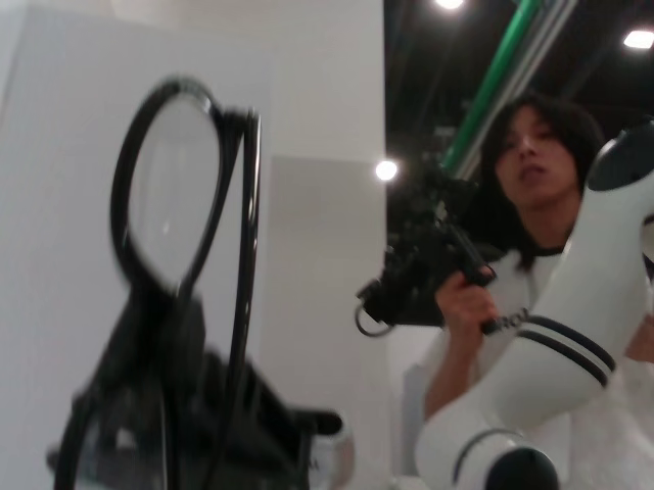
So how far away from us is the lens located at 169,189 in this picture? Roughly 0.89 m from the viewpoint.
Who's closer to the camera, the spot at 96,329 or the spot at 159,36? The spot at 96,329 is closest.
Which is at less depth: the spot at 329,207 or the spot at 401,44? Going with the spot at 329,207.
